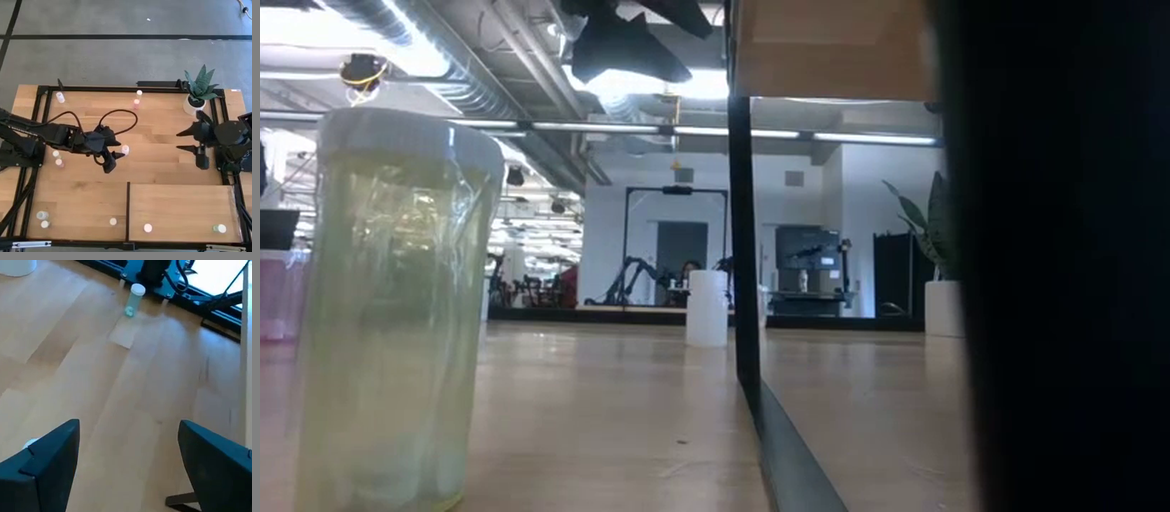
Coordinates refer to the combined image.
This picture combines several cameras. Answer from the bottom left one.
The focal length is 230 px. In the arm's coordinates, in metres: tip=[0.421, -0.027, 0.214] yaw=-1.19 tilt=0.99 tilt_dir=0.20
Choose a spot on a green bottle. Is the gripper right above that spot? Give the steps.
Green bottle: pixel (133, 300)
Going straight down, the gripper lands at: (69, 507)
Offset right in the image ≈ 0.079 m
Offset up in the image ≈ 0.359 m
Image right, in the arm's axes = (cos(yaw), sin(yaw)) = (cos(-1.19), sin(-1.19)) = (0.372, -0.928)
Image up, in the arm's axes = (-sin(yaw), cos(yaw)) = (0.928, 0.372)
Move = offset right × image right + offset up × image up = 0.079 × (0.372, -0.928) + 0.359 × (0.928, 0.372) = (0.363, 0.060) m
Goal = tip + move = (0.421, -0.027) + (0.363, 0.060) = (0.784, 0.033) m
Distance to move = √(0.363² + 0.060²) = 0.368 m
Lined up (within 0.02 m)? 0.368 ≥ 0.02, so no
